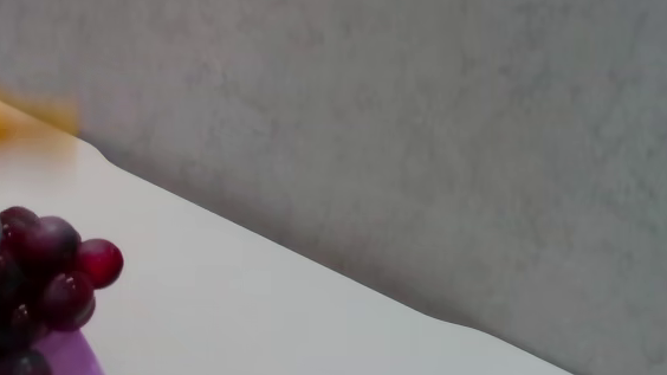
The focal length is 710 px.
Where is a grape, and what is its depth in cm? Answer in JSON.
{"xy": [98, 259], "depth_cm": 24.1}
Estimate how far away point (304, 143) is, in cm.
61.2
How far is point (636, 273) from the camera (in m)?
0.532
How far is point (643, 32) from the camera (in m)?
0.506
